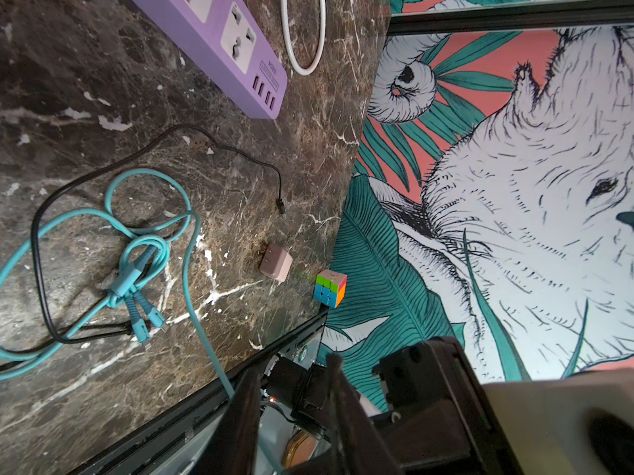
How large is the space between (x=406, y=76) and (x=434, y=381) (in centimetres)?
76.0

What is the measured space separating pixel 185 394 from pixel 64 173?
0.823 ft

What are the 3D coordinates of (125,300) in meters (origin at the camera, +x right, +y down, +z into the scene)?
(-0.142, 0.044, 0.186)

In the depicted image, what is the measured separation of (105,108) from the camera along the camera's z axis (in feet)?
0.507

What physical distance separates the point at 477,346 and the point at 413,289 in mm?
171

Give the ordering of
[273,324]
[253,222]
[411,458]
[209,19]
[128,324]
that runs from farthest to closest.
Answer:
[273,324] > [253,222] > [128,324] > [209,19] > [411,458]

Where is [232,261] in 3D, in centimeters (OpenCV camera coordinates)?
(-10.3, 2.7, 31.5)

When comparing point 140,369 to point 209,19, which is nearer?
point 209,19

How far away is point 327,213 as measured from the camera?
578mm

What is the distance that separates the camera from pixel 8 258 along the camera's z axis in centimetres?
12.3

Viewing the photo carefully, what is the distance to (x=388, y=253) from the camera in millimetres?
716

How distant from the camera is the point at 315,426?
0.398 meters

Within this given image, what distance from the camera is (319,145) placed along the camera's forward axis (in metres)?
0.460

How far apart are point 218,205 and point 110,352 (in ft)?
0.491

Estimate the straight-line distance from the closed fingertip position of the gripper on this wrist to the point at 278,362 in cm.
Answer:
40.1

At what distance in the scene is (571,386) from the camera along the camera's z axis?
0.315 feet

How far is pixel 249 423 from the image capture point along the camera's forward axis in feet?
0.240

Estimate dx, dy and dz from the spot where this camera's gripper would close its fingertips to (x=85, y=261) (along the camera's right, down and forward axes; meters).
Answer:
(-0.147, -0.033, 0.069)

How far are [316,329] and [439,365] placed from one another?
59.6 centimetres

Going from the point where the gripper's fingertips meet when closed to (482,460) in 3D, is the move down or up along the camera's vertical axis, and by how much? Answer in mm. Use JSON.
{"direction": "down", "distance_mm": 39}

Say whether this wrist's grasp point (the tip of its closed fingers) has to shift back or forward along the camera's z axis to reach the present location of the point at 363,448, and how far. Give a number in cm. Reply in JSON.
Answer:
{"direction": "back", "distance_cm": 3.3}

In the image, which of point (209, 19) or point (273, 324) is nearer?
point (209, 19)

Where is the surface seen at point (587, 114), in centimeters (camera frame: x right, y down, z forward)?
(54.6, -23.4, 59.3)

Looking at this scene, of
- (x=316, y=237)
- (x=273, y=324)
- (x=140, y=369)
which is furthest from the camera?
(x=316, y=237)

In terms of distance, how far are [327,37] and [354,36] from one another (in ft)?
0.403

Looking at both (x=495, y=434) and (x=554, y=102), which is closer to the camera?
(x=495, y=434)

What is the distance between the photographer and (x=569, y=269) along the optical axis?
1.941 feet
